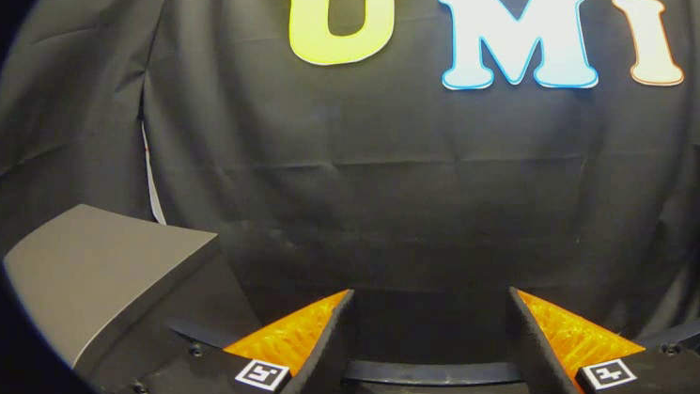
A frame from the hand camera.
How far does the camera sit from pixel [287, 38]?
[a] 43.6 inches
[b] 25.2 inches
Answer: b
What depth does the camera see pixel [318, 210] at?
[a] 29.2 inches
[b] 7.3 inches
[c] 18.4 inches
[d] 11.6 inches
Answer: a
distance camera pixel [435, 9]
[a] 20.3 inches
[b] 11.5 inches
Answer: a
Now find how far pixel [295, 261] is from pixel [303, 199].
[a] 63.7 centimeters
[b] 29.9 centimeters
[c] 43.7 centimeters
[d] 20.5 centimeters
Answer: d
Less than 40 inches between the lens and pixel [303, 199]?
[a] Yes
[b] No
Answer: a
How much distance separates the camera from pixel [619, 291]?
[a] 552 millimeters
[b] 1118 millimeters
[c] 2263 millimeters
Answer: a
